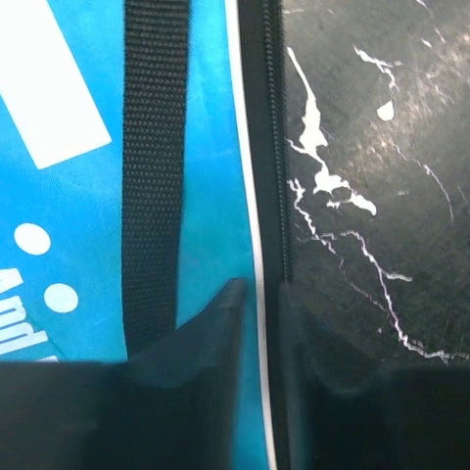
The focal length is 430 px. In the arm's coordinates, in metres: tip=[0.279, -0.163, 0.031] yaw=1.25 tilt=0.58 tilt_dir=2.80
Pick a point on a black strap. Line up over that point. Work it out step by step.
Black strap: pixel (140, 227)
Where the gripper would land: (260, 277)
Error right in the picture ≈ -0.042 m
Error up in the picture ≈ 0.020 m
Picture right, in the arm's axes = (cos(yaw), sin(yaw)) = (cos(1.25), sin(1.25)) = (0.315, 0.949)
Picture up, in the arm's axes = (-sin(yaw), cos(yaw)) = (-0.949, 0.315)
Move = error right × picture right + error up × picture up = -0.042 × (0.315, 0.949) + 0.020 × (-0.949, 0.315) = (-0.032, -0.034) m
Goal = tip + move = (0.279, -0.163) + (-0.032, -0.034) = (0.247, -0.197) m
Distance to move = √((-0.032)² + (-0.034)²) = 0.047 m
Lined up before moving (within 0.02 m)? 0.047 ≥ 0.02, so no
